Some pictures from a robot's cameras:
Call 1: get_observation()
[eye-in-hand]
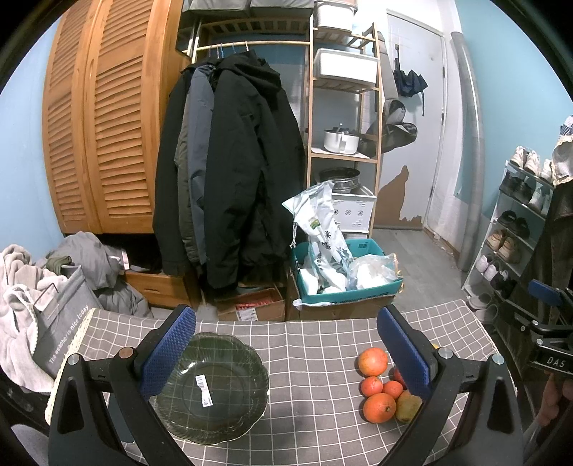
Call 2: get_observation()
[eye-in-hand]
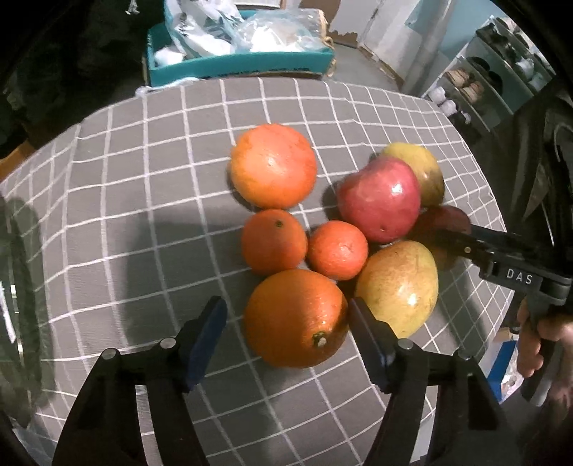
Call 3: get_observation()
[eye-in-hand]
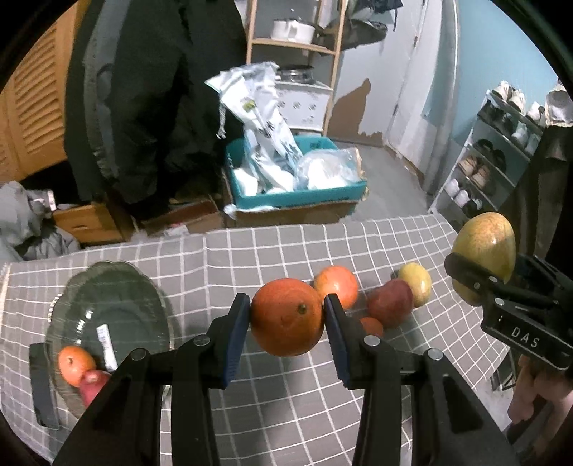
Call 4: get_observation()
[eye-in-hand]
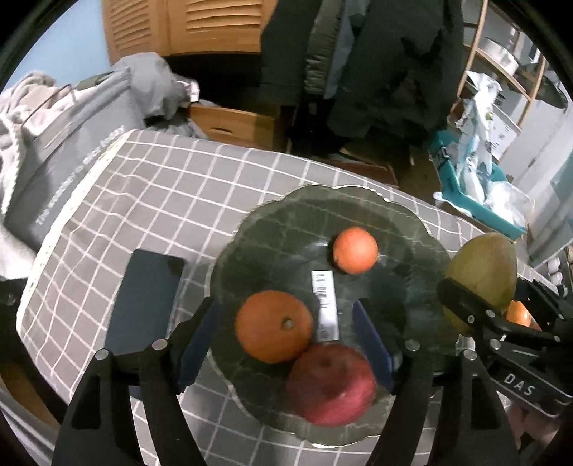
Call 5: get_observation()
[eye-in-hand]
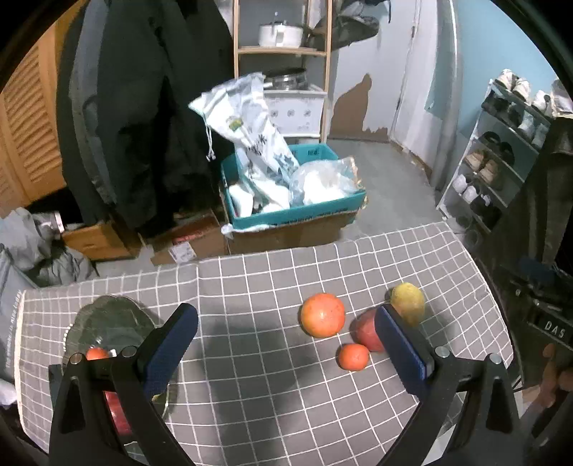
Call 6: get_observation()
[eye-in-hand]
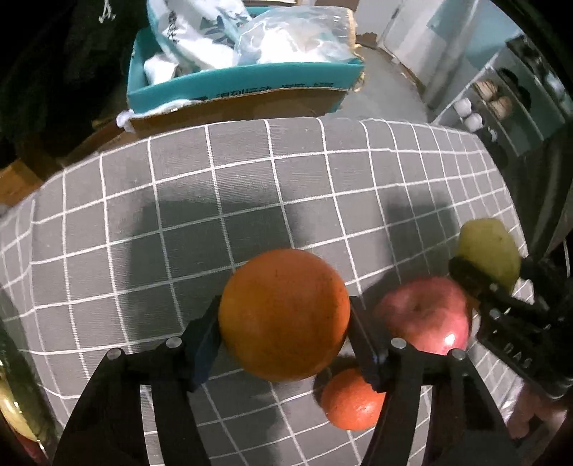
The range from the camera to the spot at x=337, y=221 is 15.8 cm.
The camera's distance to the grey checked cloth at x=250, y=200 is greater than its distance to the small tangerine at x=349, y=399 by 4.5 cm.
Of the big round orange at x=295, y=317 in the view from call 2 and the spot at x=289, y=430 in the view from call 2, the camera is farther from the spot at x=289, y=430 in the view from call 2.
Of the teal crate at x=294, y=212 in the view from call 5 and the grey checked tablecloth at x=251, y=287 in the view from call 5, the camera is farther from the teal crate.
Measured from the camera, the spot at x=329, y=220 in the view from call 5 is 58.3 cm away.
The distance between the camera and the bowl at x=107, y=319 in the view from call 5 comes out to 28.5 cm.
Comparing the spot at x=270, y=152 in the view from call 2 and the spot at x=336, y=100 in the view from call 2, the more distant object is the spot at x=336, y=100 in the view from call 2.
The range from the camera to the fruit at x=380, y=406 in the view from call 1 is 28.0 cm.
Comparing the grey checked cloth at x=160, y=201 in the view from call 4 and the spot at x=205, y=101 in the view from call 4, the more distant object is the spot at x=205, y=101 in the view from call 4.
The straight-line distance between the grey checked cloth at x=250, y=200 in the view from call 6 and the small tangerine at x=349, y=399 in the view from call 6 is 13.8 cm.
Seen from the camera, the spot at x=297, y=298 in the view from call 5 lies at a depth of 35.0 cm.
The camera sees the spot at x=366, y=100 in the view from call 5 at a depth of 134.9 cm.
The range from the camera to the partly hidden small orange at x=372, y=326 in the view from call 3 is 26.4 cm.
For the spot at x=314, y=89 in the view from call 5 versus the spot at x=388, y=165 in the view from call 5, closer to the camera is the spot at x=314, y=89 in the view from call 5.
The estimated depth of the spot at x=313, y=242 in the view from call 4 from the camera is 24.6 cm.
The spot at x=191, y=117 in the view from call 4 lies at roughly 65.7 cm from the camera.
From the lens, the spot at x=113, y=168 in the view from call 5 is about 36.6 cm away.
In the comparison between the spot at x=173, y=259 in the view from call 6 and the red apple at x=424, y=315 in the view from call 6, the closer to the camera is the red apple at x=424, y=315 in the view from call 6.
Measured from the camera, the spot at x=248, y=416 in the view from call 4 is 15.2 cm away.
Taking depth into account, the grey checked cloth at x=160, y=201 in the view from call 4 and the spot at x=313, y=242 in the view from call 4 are 20.1 cm apart.
